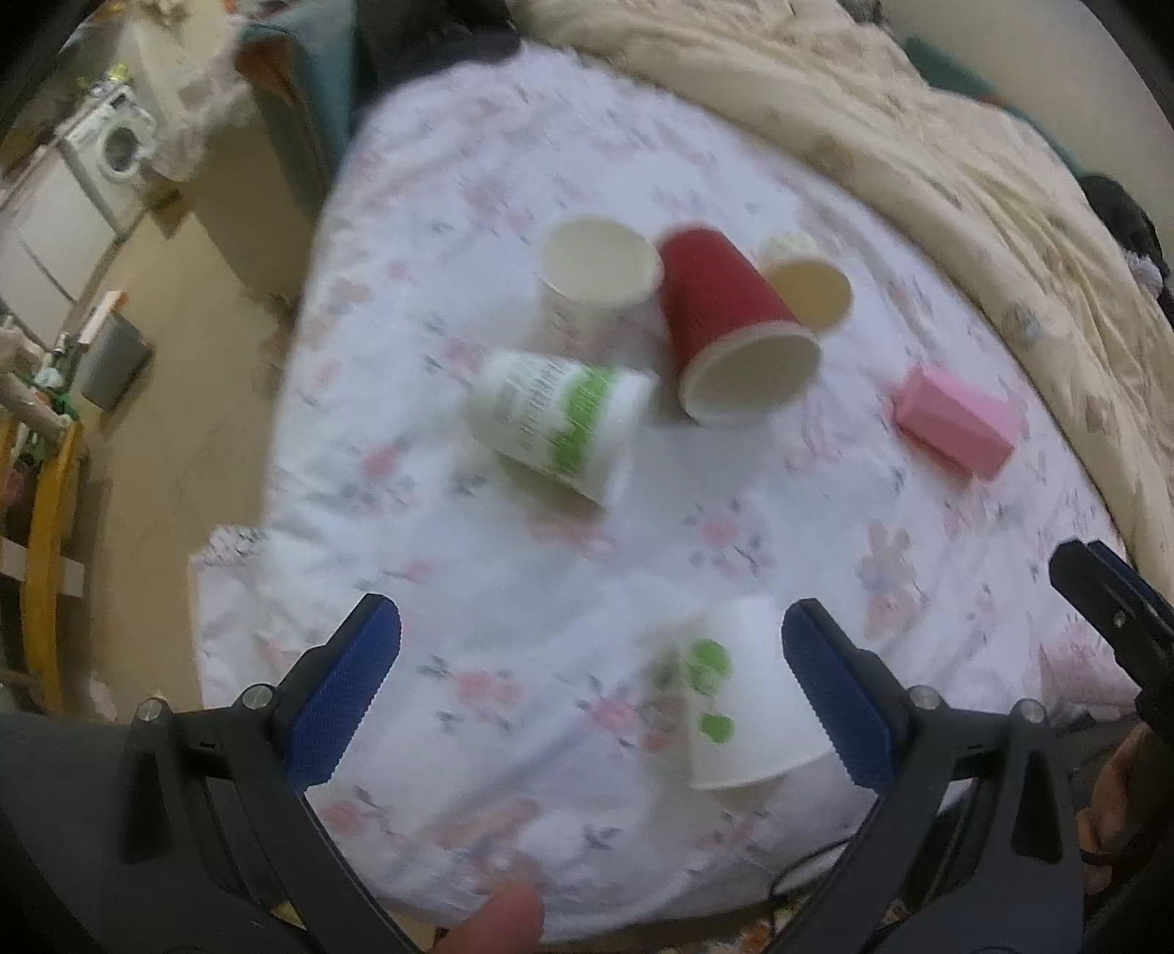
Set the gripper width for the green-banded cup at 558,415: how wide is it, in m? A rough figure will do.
0.06m.
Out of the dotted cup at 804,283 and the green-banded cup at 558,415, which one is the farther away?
The dotted cup.
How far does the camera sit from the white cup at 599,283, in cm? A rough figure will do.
23cm.
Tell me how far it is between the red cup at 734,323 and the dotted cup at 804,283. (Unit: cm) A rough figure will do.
11cm.
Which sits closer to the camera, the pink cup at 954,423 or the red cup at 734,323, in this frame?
The red cup.
